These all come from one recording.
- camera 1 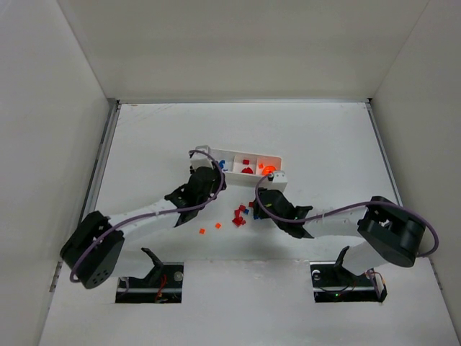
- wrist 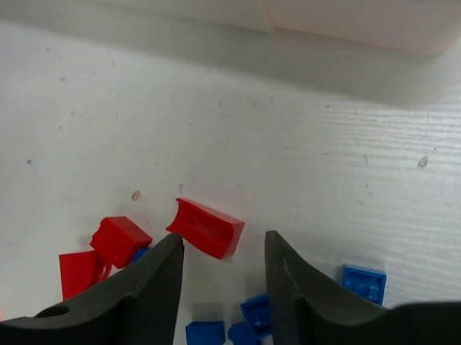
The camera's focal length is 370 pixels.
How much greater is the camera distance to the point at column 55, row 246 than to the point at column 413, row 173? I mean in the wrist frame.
4.9 centimetres.

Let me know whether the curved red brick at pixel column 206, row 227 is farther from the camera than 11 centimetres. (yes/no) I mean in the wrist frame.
Yes.

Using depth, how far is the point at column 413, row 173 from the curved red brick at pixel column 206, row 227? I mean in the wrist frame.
8.8 centimetres.

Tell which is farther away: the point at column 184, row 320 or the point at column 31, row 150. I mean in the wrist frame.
The point at column 31, row 150.

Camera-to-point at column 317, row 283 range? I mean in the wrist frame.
8.9 centimetres.

